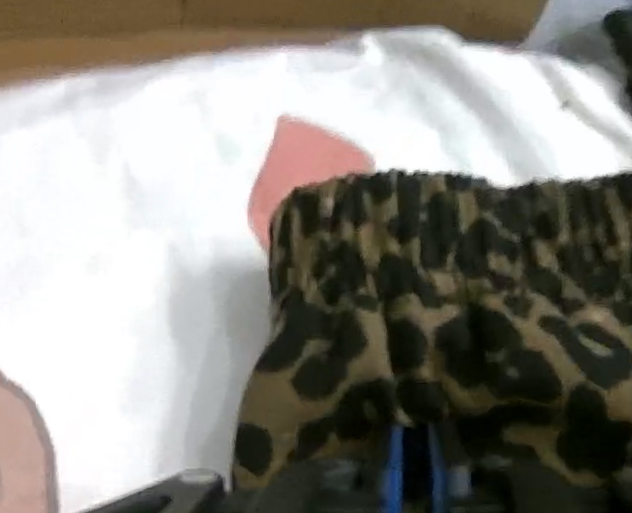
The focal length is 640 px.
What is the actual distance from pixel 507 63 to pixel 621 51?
0.311 ft

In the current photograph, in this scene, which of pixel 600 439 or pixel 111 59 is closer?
pixel 600 439

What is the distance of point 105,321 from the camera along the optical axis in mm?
214

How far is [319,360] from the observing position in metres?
0.16

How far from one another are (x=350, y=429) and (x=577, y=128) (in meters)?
0.28

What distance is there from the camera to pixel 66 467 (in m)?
0.18

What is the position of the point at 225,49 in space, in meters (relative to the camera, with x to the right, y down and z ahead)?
(-0.051, -0.113, 0.336)

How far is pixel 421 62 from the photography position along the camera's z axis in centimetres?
35.0

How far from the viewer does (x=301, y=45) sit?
0.35m

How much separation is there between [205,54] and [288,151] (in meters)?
0.09

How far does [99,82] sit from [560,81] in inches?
10.99

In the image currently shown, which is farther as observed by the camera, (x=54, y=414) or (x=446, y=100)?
(x=446, y=100)

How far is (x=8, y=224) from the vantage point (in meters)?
0.24

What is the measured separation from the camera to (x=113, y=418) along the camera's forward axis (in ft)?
0.63

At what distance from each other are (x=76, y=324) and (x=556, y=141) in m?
0.27

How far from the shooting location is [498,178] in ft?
1.03

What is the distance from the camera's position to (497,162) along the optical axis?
1.049ft

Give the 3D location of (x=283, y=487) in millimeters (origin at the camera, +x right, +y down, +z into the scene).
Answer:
(-6, 36, 96)

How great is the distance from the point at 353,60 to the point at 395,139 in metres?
0.07

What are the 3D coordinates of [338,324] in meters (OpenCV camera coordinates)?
(0.006, 0.018, 0.169)

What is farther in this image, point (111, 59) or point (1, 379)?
point (111, 59)
